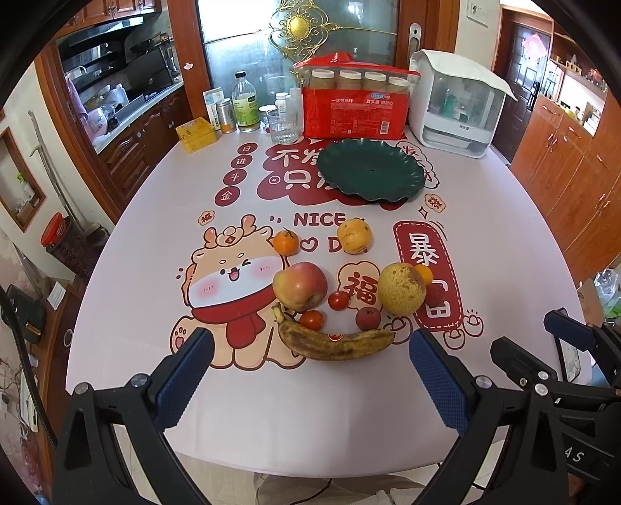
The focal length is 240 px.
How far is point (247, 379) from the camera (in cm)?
27.4
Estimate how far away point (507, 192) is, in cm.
47.9
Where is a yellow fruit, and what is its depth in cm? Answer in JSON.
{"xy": [402, 290], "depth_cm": 27.7}
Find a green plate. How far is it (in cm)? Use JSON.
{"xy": [376, 171], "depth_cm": 48.9}
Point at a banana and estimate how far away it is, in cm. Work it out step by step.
Position in the image: (313, 344)
Opposite edges: (278, 326), (378, 351)
Apparent size = sqrt((378 - 278)**2 + (351 - 326)**2) = 103 px
Real size ~ 12.5 cm
Depth = focal length * real size / apparent size = 240 * 12.5 / 103 = 29.1 cm
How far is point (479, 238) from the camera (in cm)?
39.1
